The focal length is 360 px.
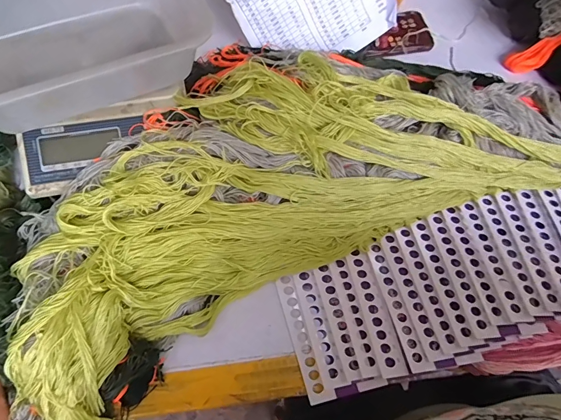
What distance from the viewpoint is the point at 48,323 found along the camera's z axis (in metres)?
0.315

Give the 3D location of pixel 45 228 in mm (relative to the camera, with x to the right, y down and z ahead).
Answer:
(-259, 20, 368)

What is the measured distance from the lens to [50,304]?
1.035 ft

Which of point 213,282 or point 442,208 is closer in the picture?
point 213,282

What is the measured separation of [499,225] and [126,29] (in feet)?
1.677

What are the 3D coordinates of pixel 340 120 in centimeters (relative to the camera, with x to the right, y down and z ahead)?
(6.5, -10.1, 42.1)

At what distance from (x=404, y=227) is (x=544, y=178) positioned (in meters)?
0.168

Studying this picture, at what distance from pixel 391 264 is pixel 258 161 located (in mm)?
190

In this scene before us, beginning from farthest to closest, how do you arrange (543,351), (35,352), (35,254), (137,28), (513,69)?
(513,69), (137,28), (543,351), (35,254), (35,352)

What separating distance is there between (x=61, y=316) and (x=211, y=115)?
0.271 metres

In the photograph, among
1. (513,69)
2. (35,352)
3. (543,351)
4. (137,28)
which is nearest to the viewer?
(35,352)

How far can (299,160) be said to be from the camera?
40.9 centimetres

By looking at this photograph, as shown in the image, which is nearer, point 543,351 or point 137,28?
point 543,351

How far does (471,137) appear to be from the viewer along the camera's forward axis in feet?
1.451

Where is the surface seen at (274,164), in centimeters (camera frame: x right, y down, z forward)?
(-0.9, -5.0, 40.5)

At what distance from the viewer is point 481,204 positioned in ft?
1.477

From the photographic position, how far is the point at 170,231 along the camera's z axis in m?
0.382

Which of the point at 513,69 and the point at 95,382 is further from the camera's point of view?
the point at 513,69

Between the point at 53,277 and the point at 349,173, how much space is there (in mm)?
337

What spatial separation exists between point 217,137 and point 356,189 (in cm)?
16.5

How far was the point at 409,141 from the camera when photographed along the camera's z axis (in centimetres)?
42.7

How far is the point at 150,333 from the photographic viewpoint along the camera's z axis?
372mm

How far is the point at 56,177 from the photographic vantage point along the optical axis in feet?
1.304
